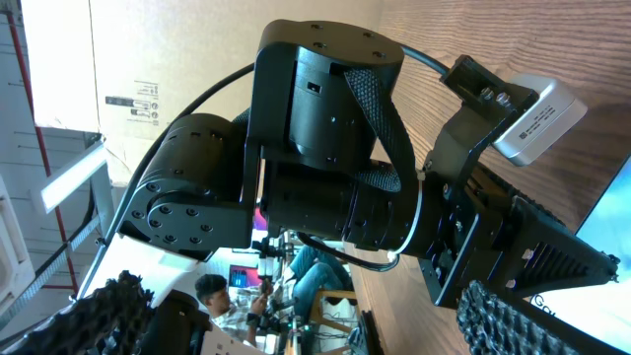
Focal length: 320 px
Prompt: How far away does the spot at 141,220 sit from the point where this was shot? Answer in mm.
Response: 172 millimeters

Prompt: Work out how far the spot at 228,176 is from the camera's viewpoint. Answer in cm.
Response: 18.0 centimeters

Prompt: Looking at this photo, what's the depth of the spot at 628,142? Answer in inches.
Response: 7.9 inches

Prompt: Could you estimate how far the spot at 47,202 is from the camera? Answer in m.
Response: 2.601 meters

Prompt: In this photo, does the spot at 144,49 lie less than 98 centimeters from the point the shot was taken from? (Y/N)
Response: Y

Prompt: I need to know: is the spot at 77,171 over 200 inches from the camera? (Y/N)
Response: N

